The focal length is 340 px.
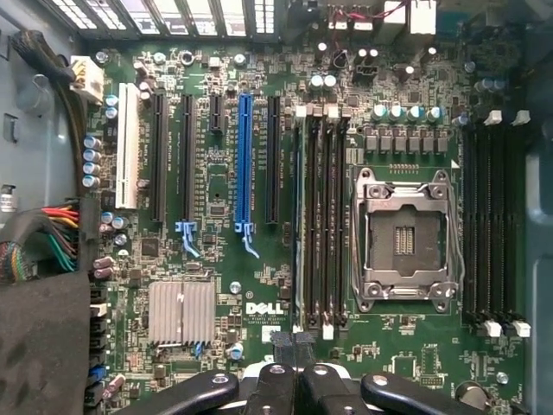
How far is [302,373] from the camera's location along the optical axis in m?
0.109

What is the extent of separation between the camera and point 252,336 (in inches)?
9.61

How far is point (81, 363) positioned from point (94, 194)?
4.43 inches

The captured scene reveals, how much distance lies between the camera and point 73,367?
0.659 ft

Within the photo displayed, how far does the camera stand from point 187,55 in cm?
24.8

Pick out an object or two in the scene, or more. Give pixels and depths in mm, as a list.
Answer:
- socket (405, 238): 247 mm
- long blue slot strip (244, 156): 239 mm

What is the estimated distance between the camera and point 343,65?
0.788ft

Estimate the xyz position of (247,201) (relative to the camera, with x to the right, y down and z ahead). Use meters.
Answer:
(-0.020, -0.007, 0.239)

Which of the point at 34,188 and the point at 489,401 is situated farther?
the point at 489,401

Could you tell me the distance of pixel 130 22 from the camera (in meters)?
0.227

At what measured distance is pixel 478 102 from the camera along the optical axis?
0.827 feet

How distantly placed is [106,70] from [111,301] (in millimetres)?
168

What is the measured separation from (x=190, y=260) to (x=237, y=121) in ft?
0.349

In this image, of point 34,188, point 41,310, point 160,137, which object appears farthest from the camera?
point 160,137

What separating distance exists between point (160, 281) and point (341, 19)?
225mm

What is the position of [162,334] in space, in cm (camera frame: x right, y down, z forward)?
(-7.8, 8.4, 23.3)

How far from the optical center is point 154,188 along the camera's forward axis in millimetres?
235

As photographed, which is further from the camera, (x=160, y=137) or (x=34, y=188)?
(x=160, y=137)
